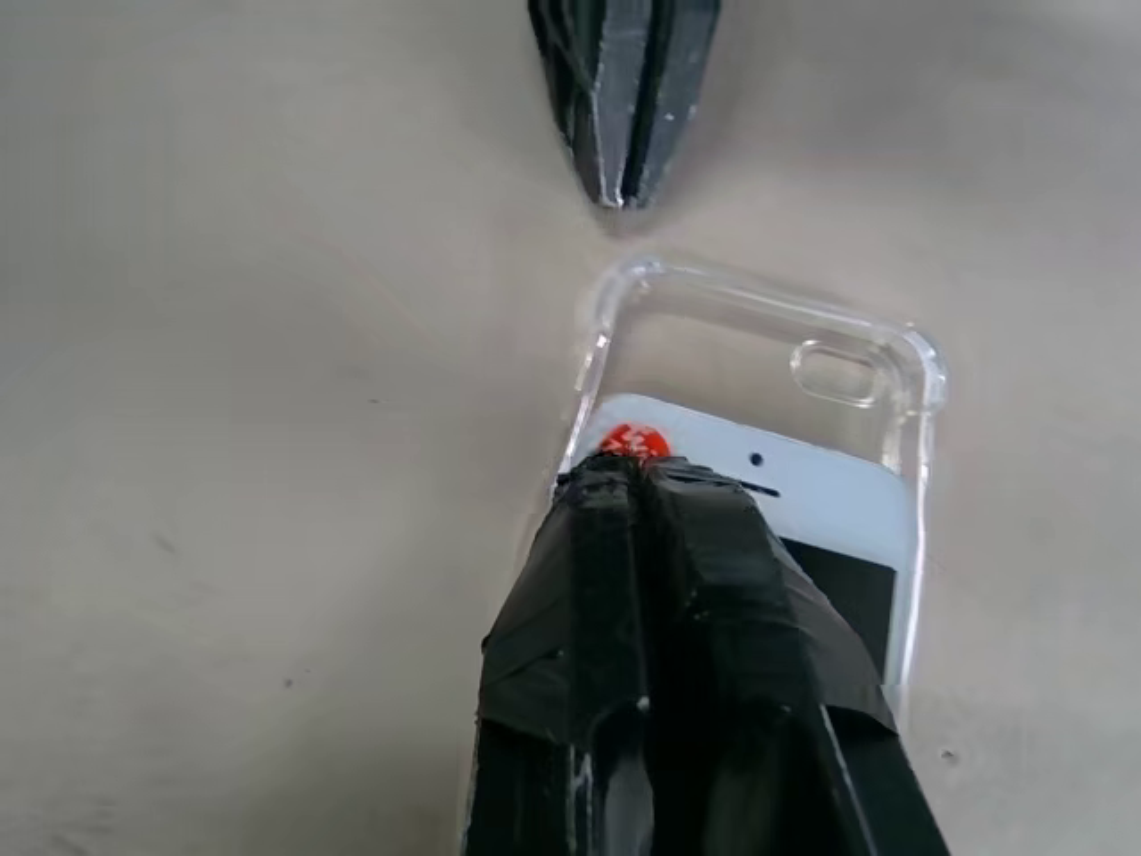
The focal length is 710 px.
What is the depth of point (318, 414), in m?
0.10
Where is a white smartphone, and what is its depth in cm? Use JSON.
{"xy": [842, 512], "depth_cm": 9.9}
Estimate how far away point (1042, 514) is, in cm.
10.8
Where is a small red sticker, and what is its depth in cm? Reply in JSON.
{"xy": [639, 441], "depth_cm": 10.0}
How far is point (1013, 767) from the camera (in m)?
0.10
